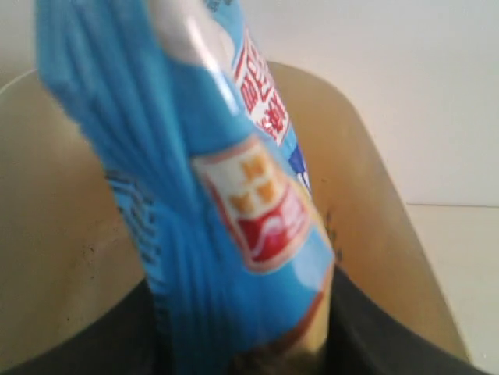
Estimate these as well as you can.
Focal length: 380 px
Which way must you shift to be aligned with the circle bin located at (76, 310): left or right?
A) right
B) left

B)

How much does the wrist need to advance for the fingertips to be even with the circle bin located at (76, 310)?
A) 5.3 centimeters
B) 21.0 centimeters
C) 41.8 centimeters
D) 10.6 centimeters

D)

